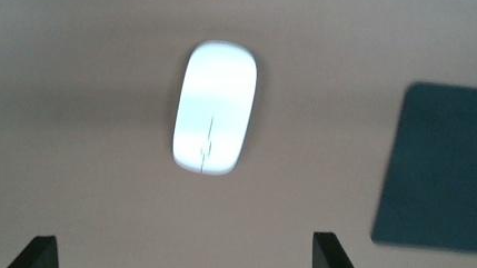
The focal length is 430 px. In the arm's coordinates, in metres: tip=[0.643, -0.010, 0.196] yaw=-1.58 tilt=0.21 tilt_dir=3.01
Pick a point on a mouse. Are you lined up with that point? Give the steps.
Mouse: pixel (217, 96)
Going straight down, the gripper lands at: (207, 84)
Error right in the image ≈ 0.008 m
Error up in the image ≈ -0.010 m
Image right, in the arm's axes = (cos(yaw), sin(yaw)) = (cos(-1.58), sin(-1.58)) = (-0.009, -1.000)
Image up, in the arm's axes = (-sin(yaw), cos(yaw)) = (1.000, -0.009)
Move = error right × image right + error up × image up = 0.008 × (-0.009, -1.000) + (-0.010) × (1.000, -0.009) = (-0.010, -0.008) m
Target = tip + move = (0.643, -0.010) + (-0.010, -0.008) = (0.633, -0.018) m
Length of the move = √((-0.010)² + (-0.008)²) = 0.013 m
Lined up (within 0.02 m)? 0.013 < 0.02, so yes
